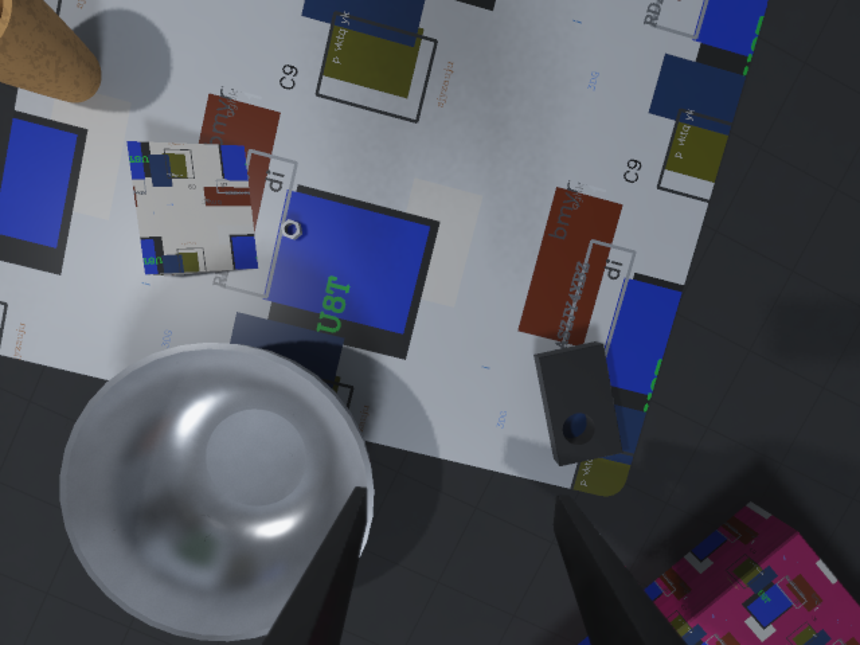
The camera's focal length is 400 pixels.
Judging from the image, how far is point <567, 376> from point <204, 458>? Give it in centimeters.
21.6
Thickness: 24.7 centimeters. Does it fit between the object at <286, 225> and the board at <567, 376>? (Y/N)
N
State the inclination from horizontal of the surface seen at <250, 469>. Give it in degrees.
0
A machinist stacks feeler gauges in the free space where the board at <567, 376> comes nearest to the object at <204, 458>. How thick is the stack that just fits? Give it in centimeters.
10.4
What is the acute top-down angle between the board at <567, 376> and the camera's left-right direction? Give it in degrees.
78
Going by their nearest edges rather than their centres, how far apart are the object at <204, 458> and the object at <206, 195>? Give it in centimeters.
4.7
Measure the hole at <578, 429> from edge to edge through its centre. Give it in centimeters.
1.9
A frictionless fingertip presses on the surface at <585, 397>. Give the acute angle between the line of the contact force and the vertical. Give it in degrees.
0
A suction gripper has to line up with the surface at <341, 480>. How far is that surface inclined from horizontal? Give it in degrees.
42
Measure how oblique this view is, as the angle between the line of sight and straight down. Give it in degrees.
5
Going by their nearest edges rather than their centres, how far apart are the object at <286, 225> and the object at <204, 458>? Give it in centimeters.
6.5
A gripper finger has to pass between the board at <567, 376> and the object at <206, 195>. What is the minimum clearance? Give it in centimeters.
16.8
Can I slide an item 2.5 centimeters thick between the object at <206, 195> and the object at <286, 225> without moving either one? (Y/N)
N
